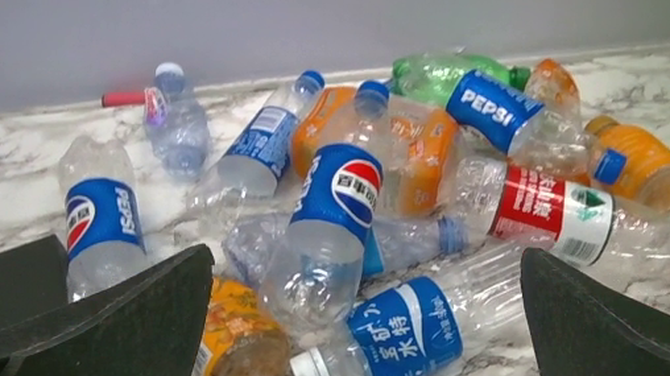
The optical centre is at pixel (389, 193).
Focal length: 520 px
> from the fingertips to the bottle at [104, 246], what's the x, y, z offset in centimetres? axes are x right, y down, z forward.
(-21.7, 2.2, 25.3)
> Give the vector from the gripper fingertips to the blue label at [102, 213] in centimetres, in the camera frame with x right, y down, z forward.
(-22.9, -0.3, 27.3)
